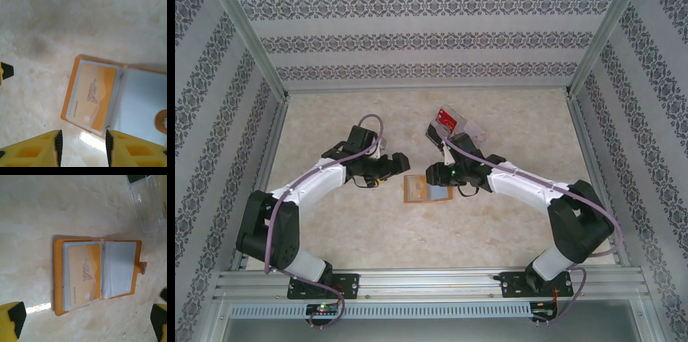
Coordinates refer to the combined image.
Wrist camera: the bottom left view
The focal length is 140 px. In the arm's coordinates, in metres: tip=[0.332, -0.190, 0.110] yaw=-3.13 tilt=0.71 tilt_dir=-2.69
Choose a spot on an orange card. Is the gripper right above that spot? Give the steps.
Orange card: at (84, 276)
Going straight down, the gripper lands at: (39, 276)
Offset right in the picture ≈ 0.058 m
Offset up in the picture ≈ -0.007 m
Picture right, in the arm's axes = (cos(yaw), sin(yaw)) = (cos(-3.13), sin(-3.13)) = (-1.000, -0.012)
Picture up, in the arm's axes = (-sin(yaw), cos(yaw)) = (0.012, -1.000)
Move = offset right × picture right + offset up × picture up = 0.058 × (-1.000, -0.012) + (-0.007) × (0.012, -1.000) = (-0.058, 0.006) m
New position = tip + move = (0.332, -0.190) + (-0.058, 0.006) = (0.274, -0.184) m
Length of the move = √((-0.058)² + 0.006²) = 0.058 m
Lined up (within 0.02 m)? 0.058 ≥ 0.02, so no
